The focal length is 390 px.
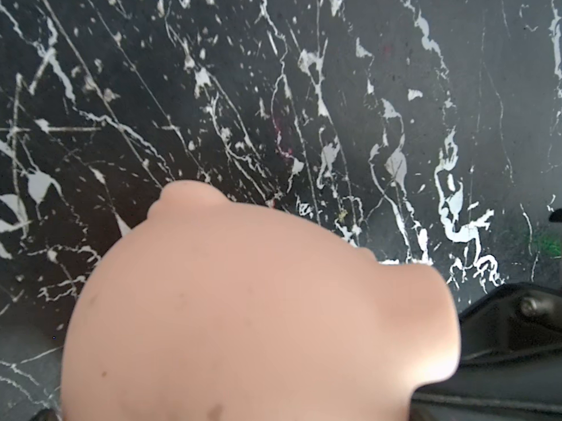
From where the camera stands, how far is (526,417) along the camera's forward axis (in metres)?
0.108

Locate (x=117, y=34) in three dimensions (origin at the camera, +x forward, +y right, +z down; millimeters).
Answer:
(122, -54, -55)

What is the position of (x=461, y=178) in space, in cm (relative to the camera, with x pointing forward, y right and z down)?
(24.8, 10.7, -1.8)

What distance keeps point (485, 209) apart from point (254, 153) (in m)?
0.181

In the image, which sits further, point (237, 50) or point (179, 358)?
point (237, 50)

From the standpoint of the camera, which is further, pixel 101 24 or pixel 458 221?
pixel 458 221

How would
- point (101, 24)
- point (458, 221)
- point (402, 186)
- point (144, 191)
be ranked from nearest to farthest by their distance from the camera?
point (101, 24) < point (144, 191) < point (402, 186) < point (458, 221)

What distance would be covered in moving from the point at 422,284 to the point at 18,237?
0.124m

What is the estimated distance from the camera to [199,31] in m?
0.137

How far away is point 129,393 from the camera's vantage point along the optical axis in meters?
0.073

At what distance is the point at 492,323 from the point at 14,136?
17.8cm

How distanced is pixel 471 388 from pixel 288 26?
0.434ft

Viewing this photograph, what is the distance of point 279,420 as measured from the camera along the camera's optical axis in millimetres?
74

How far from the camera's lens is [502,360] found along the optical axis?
0.117 metres

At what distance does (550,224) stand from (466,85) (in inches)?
6.47

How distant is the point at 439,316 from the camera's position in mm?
95

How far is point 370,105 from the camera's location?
0.192 metres

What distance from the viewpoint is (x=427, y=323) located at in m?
0.093

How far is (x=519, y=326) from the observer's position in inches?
5.93

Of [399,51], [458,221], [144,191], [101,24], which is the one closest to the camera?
[101,24]

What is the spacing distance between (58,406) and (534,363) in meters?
0.161

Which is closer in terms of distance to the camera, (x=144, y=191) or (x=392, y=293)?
(x=392, y=293)

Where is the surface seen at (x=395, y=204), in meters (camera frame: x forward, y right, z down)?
(0.221, 0.061, -0.003)
